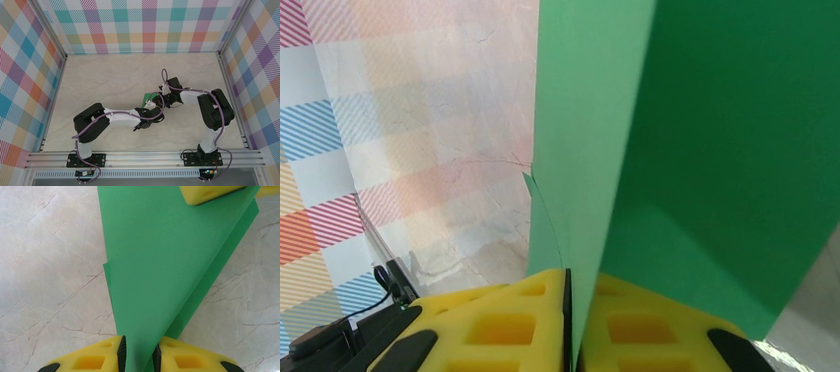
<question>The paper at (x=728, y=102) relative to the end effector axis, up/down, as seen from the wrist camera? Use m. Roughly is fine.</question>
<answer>up by 0.05 m</answer>
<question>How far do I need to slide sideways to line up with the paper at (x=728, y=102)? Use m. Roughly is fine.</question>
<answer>right by 0.03 m</answer>
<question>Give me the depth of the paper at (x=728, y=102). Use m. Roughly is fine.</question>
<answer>0.08 m</answer>
